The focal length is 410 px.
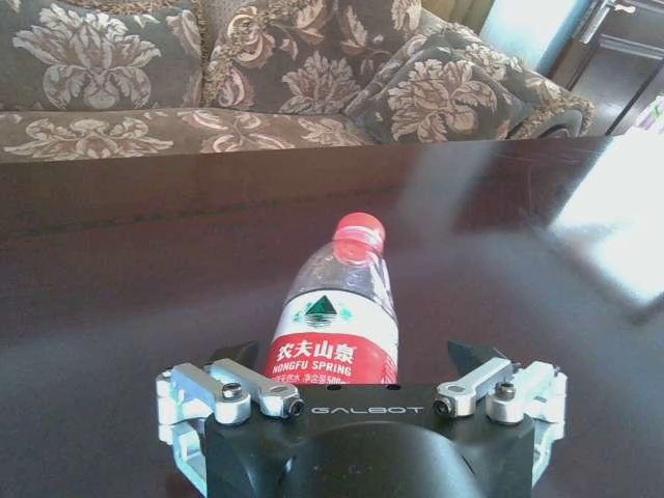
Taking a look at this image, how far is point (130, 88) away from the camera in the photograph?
1.086 meters

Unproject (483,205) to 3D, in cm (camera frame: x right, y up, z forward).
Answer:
(15.1, 4.9, 41.1)

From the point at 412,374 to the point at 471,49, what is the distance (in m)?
1.386

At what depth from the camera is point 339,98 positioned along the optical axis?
1378 millimetres

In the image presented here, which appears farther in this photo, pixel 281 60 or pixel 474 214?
pixel 281 60

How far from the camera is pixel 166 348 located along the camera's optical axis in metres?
0.219

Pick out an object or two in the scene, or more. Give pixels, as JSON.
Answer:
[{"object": "bottle", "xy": [337, 305]}]

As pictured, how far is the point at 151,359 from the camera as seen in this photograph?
0.698 ft

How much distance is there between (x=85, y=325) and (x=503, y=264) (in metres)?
0.312

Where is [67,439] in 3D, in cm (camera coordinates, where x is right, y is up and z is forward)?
(-11.7, -8.2, 17.8)

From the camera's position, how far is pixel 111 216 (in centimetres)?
27.3

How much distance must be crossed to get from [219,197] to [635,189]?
55.8cm

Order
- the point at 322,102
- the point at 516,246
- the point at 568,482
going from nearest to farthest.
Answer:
1. the point at 568,482
2. the point at 516,246
3. the point at 322,102

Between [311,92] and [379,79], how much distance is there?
0.224m

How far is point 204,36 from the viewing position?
1.205m

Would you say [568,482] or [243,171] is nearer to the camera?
[568,482]

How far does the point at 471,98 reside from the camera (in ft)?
3.671

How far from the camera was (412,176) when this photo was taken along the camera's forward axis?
1.348 feet
